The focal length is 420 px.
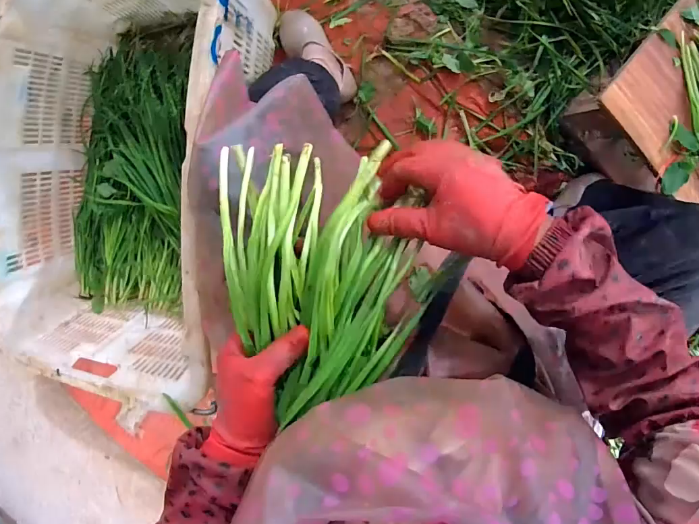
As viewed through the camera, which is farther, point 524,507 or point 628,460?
point 628,460

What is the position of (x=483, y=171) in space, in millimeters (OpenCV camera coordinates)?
(97, -67, 288)

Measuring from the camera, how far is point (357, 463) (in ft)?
0.722

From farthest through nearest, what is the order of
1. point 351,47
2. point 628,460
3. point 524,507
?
point 351,47 > point 628,460 > point 524,507

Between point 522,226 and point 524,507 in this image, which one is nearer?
point 524,507

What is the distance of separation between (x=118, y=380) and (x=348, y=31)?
28.05 inches

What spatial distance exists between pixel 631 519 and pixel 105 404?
1.128 meters

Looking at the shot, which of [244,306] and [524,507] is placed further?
[244,306]

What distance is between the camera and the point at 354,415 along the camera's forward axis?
28.1 cm

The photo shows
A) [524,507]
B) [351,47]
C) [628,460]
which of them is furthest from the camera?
[351,47]

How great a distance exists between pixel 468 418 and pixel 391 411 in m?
0.056

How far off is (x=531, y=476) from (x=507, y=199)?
0.188 metres

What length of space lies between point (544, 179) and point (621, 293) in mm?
548

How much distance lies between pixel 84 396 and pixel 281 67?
928 millimetres

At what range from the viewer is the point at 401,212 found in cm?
31.6

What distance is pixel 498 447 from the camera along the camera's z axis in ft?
0.743

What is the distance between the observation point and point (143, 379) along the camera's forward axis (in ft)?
1.761

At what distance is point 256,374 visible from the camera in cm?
31.5

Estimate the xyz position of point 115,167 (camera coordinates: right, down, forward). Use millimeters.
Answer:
(-452, -180, 689)

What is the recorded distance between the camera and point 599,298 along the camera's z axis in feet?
0.819

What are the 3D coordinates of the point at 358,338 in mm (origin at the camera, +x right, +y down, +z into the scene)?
(7, 61, 327)

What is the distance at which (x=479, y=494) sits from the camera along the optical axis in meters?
0.204

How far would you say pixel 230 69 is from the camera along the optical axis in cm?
41.6
